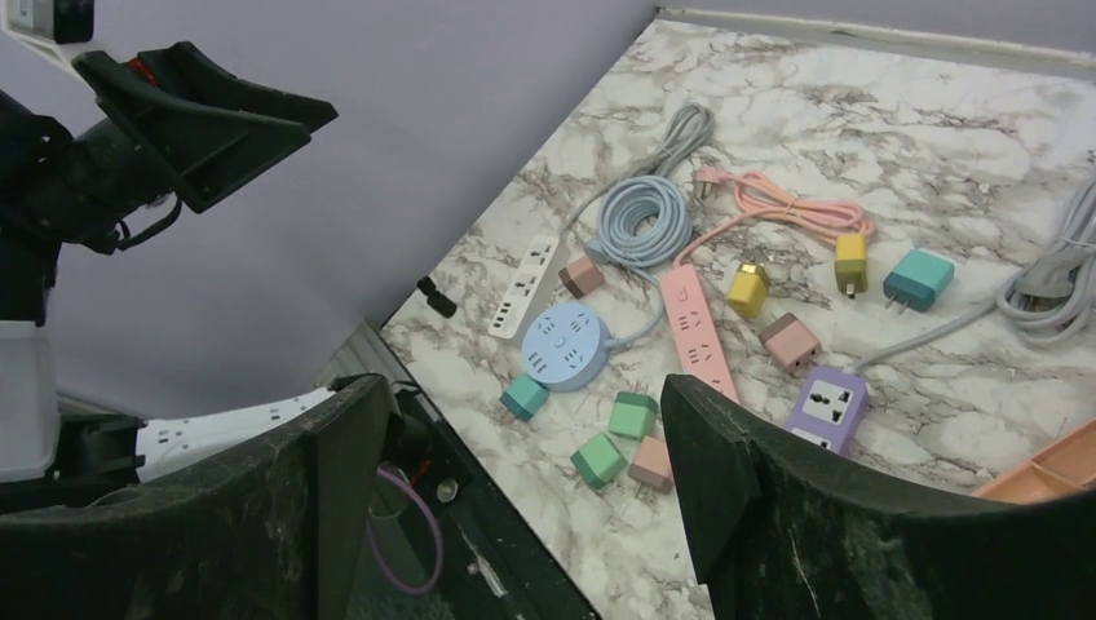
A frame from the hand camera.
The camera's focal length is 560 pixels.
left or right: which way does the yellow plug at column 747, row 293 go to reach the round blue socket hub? left
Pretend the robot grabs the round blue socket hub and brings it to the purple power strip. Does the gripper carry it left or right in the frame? right
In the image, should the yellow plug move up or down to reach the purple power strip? down
